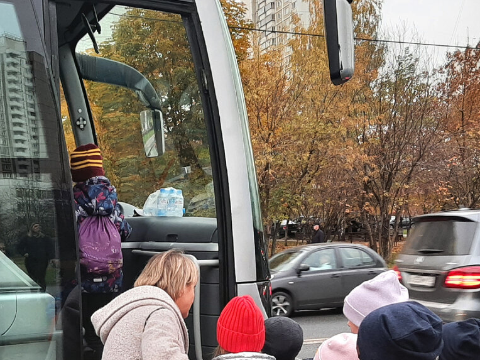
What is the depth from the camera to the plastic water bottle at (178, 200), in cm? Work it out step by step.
Opposite edges: (176, 188), (178, 216)
Physical size across the view ≈ 16.4 cm
Size in the image = sqrt((178 - 176)^2 + (216 - 188)^2) = 28 px
Focal length ≈ 700 px
Depth = focal length * physical size / size in the image = 700 * 16.4 / 28 = 410.0 cm
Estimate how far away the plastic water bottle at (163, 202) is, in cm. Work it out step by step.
Opposite edges: (164, 188), (162, 216)
Physical size across the view ≈ 17.0 cm
Size in the image = sqrt((164 - 162)^2 + (216 - 188)^2) = 28 px
Depth = focal length * physical size / size in the image = 700 * 17.0 / 28 = 425.0 cm
